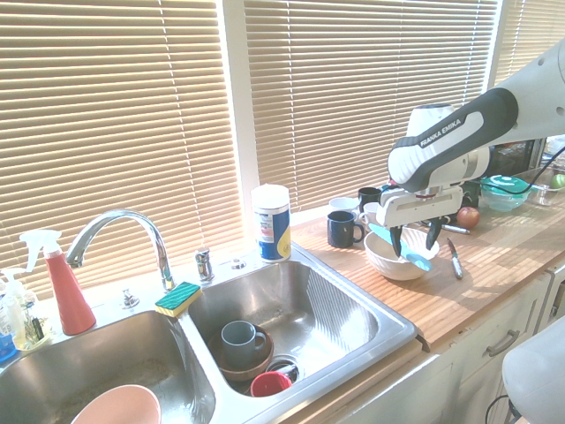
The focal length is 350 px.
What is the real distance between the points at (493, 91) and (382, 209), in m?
0.34
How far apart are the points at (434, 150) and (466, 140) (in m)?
0.06
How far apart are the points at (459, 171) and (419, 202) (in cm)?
17.1
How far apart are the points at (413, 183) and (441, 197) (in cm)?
22.4
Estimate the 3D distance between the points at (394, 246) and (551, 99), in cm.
47.7
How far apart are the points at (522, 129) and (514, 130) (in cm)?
0.8
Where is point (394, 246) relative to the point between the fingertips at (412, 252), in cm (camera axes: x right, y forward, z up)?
-5.2, -2.3, 1.7
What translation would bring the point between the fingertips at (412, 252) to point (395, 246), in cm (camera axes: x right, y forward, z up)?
-5.2, -2.8, 1.8
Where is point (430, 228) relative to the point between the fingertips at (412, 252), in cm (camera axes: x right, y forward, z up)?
3.5, -2.0, 5.9
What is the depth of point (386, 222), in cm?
76.7
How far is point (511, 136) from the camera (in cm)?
45.2
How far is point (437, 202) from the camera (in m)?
0.78
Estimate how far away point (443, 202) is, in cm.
78.4
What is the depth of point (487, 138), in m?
0.46
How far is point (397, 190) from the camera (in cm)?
75.5
